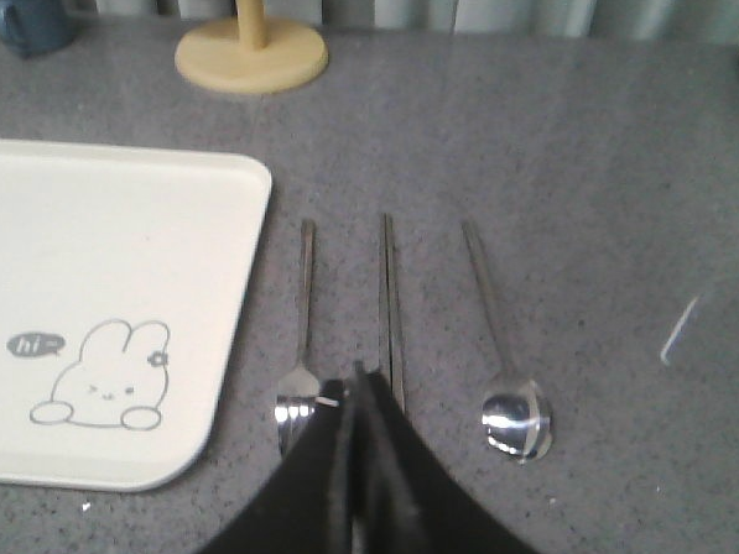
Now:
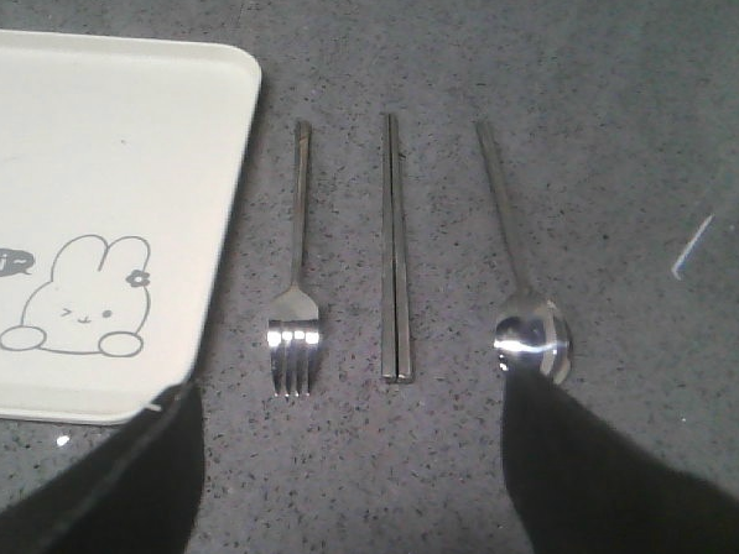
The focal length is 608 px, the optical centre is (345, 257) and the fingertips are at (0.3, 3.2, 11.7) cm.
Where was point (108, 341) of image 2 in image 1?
[129, 416]
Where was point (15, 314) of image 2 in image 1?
[46, 391]
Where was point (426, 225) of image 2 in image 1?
[419, 311]
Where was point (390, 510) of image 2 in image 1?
out of view
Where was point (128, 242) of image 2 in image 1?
[150, 327]
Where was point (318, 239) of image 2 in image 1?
[321, 324]
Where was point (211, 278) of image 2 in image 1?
[224, 359]
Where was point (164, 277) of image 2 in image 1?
[181, 358]
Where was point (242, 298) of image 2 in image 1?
[252, 376]
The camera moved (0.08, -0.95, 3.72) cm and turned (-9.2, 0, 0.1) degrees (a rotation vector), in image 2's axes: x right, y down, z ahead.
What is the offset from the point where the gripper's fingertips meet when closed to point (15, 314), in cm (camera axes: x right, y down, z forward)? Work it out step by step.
Same point in image 1: (46, 391)
Lens distortion: small
Corrected for the turn = (46, 391) rotated by (9.2, 0, -0.1) degrees = (53, 292)
Shift in x = 53 - 15 = 38 px
Pixels from centre = 53 - 345 = -292 px
Depth = (focal length * move right - pixels from centre * move ahead) / shift = (608 * 0.08 - (-292) * 3.72) / 38 = (48.64 - (-1086.24)) / 38 = 1134.88 / 38 = 29.9 cm
Right of the camera ≈ -16.0 cm
Down from the camera ≈ 2.8 cm
From the fingertips = (right, down, depth) - fingertips = (-16.0, 2.8, 29.9) - (0.3, 3.2, 11.7) = (-16.3, -0.4, 18.2) cm
Between the fingers? no
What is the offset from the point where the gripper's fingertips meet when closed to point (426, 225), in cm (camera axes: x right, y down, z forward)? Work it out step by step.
Same point in image 1: (419, 311)
Lens distortion: small
Corrected for the turn = (419, 311) rotated by (9.2, 0, -0.1) degrees = (419, 213)
Shift in y = 213 - 225 = -12 px
Pixels from centre = 213 - 257 = -44 px
Depth = (focal length * move down - pixels from centre * move ahead) / shift = (608 * (-0.95) - (-44) * 3.72) / (-12) = (-577.6 - (-163.68)) / (-12) = -413.92 / (-12) = 34.5 cm
Right of the camera = (x - centre x) * depth / focal length = (426 - 345) * 34.5 / 608 = 4.6 cm
Down from the camera = (y - centre y) * depth / focal length = (225 - 257) * 34.5 / 608 = -1.8 cm
From the fingertips = (right, down, depth) - fingertips = (4.6, -1.8, 34.5) - (0.3, 3.2, 11.7) = (4.3, -5.0, 22.8) cm
Between the fingers? no
